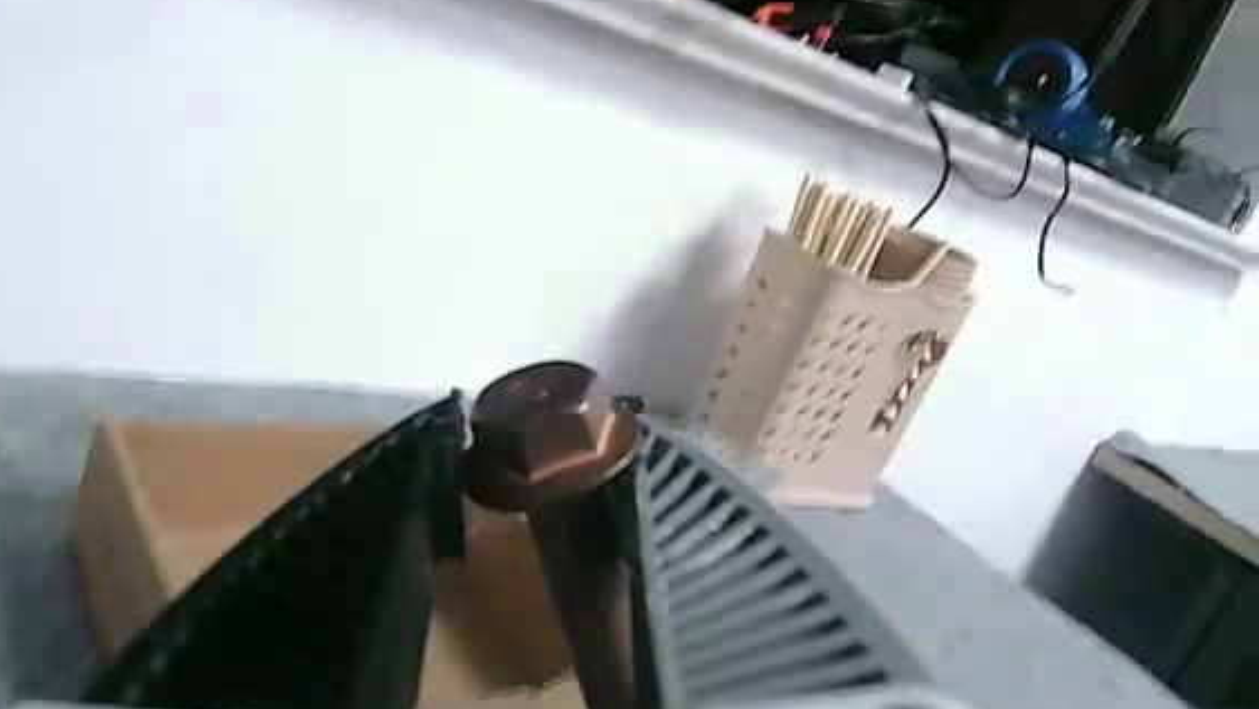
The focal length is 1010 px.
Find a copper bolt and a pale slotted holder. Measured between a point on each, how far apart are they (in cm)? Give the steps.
Copper bolt: at (553, 432), depth ≈ 10.9 cm
Pale slotted holder: at (835, 361), depth ≈ 60.6 cm
Difference in the image plane ≈ 17.8 cm
Depth difference = 60.6 - 10.9 = 49.7 cm
Total distance = √(difference in the image plane² + depth difference²) = √(17.8² + 49.7²) = 52.8 cm
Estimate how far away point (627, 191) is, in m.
0.619
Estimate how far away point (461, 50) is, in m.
0.517
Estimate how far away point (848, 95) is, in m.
0.637
